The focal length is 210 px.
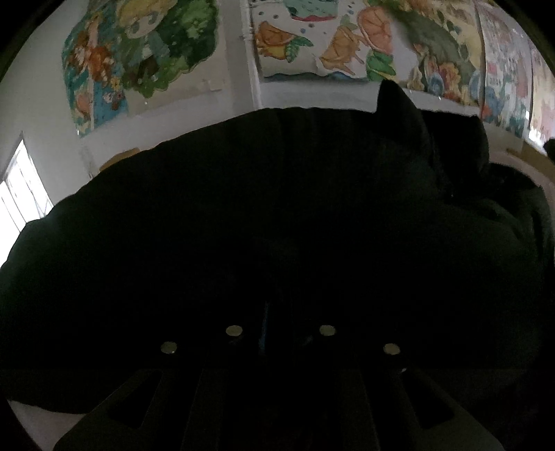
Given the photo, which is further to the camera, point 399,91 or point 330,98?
point 330,98

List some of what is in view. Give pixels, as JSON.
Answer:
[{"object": "bright window", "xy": [17, 194]}, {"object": "large black garment", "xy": [243, 208]}]

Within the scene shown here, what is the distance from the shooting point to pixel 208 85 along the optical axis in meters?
0.317

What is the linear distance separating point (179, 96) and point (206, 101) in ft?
0.209

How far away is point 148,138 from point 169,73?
16.2 cm

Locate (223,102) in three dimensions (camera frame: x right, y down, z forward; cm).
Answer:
(-10.9, -25.0, 34.5)

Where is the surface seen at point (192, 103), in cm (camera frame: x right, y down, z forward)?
(-17.3, -25.8, 34.2)

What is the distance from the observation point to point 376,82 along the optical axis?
298 millimetres

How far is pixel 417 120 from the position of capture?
0.204 meters

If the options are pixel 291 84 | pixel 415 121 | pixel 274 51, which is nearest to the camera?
pixel 415 121

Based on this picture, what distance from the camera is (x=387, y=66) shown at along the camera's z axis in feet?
0.888

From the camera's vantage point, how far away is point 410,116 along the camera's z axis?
20.4 centimetres

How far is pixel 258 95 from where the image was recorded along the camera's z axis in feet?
1.105

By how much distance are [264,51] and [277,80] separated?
0.063 m

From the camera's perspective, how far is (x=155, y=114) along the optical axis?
1.146 ft

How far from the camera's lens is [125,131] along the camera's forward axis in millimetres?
367

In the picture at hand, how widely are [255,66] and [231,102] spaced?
0.282ft

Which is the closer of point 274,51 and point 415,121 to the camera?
point 415,121
